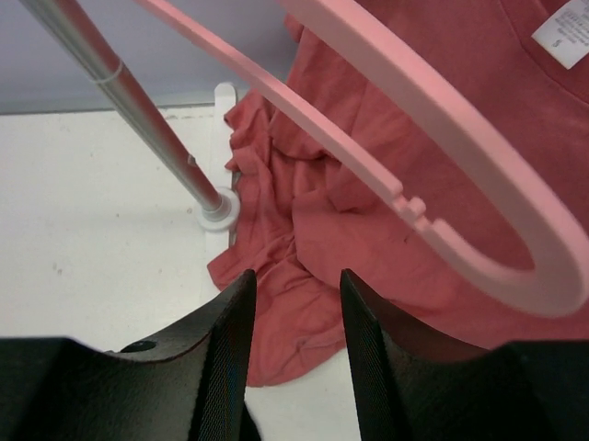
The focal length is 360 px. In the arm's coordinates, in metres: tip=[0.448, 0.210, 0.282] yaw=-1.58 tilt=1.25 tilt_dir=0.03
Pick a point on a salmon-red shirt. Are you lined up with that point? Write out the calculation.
Salmon-red shirt: pixel (368, 239)
Where the gripper would land if lowered vertically: (328, 327)
Error right in the image ≈ 0.045 m
Error up in the image ≈ 0.087 m
Image right, in the arm's axes = (cos(yaw), sin(yaw)) = (cos(-1.58), sin(-1.58)) = (-0.009, -1.000)
Image up, in the arm's axes = (-sin(yaw), cos(yaw)) = (1.000, -0.009)
Move = error right × image right + error up × image up = 0.045 × (-0.009, -1.000) + 0.087 × (1.000, -0.009) = (0.087, -0.046) m
Target = tip + move = (0.448, 0.210) + (0.087, -0.046) = (0.535, 0.164) m
Distance to move = √(0.087² + (-0.046)²) = 0.098 m
Lined up (within 0.02 m)? 0.098 ≥ 0.02, so no
